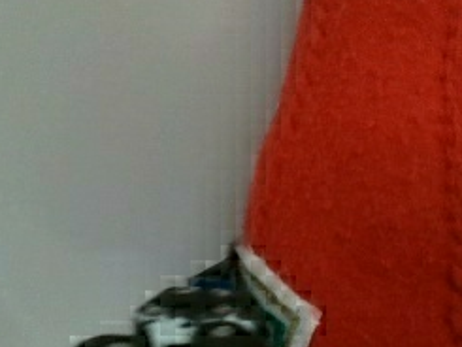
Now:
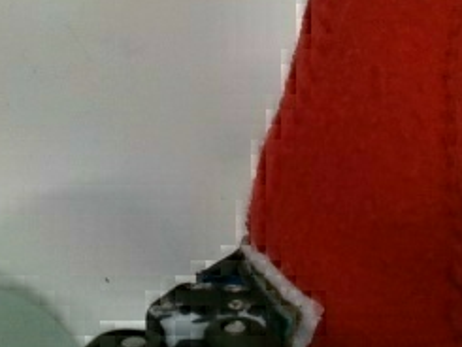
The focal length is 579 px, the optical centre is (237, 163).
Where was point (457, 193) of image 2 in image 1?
moved
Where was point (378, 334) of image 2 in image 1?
moved
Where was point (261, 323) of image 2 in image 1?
on the gripper
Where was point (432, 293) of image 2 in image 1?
moved
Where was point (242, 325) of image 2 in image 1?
on the gripper
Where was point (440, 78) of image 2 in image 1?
moved
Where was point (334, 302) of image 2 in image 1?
moved
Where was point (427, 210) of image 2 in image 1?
moved
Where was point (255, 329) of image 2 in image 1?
on the gripper
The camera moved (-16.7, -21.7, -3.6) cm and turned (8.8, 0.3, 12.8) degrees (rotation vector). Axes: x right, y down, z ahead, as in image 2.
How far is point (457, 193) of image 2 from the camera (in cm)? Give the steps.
Same point in image 1: it moved, so can't triangulate
Estimated depth ≈ 17.6 cm
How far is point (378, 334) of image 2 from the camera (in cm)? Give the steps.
Same point in image 1: it moved, so can't triangulate
Estimated depth ≈ 17.7 cm
